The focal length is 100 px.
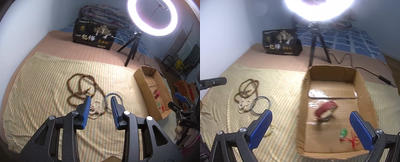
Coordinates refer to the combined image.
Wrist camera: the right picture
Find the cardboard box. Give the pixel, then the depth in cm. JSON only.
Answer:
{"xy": [362, 83], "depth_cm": 23.7}

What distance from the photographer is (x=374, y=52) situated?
533mm

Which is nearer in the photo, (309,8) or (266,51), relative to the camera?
(309,8)

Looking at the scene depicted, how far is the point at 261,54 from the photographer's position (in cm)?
56.8

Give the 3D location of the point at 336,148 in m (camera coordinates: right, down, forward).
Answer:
(0.081, 0.160, 0.170)

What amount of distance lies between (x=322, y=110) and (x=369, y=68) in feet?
1.204

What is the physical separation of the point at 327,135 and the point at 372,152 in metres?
0.186

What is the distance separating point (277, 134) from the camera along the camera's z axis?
0.219 metres

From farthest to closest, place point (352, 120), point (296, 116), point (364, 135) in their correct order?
point (296, 116) > point (352, 120) > point (364, 135)

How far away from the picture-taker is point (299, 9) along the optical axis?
0.292 meters

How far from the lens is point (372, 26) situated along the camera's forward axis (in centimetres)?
98.8

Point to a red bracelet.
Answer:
(327, 109)

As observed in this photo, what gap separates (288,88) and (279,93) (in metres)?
0.036

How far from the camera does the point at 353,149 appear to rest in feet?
0.512

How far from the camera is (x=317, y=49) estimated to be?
0.544 m

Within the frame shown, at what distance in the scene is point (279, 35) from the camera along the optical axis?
1.524 ft

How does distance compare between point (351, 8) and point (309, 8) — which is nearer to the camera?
point (309, 8)

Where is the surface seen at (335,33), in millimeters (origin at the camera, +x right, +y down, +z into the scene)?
(355, -507, 852)

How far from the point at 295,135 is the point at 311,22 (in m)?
0.379

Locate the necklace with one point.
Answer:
(247, 90)
